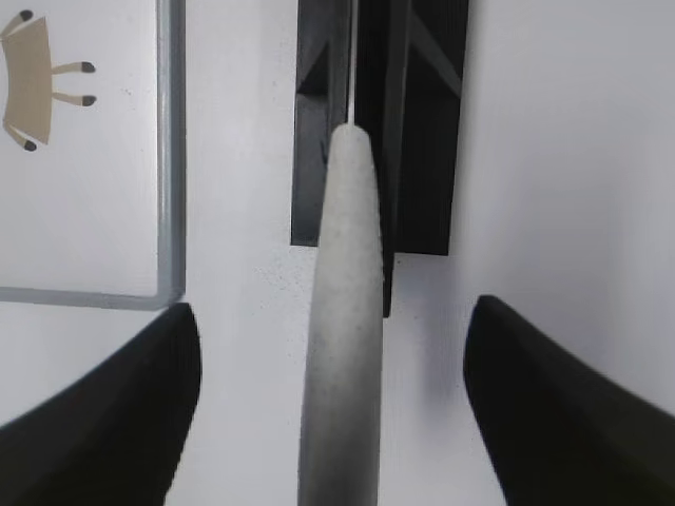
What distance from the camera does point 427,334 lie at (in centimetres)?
26.3

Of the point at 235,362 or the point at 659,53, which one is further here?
the point at 235,362

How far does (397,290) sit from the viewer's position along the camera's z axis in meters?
0.261

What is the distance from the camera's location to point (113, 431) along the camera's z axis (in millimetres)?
76

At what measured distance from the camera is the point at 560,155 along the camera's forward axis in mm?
244

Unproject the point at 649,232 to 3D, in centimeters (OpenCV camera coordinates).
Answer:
(14.6, -0.1, 24.6)

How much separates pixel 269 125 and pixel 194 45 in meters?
0.052

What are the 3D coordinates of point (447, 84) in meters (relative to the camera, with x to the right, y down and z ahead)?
(0.043, -0.059, 0.205)

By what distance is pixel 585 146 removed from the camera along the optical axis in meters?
0.243

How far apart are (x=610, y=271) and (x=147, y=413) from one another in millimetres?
229

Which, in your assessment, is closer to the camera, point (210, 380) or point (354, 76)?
point (354, 76)

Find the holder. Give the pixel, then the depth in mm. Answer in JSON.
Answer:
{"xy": [421, 127], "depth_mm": 243}

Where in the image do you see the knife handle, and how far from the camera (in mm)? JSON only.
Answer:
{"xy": [344, 316], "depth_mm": 116}

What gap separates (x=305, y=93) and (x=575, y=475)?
0.204m

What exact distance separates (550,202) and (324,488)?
0.184 metres

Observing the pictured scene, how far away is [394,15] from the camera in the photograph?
0.124 meters

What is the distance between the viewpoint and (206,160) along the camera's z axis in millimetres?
259

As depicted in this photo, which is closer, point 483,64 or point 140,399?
point 140,399

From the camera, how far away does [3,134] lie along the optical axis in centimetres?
25.9
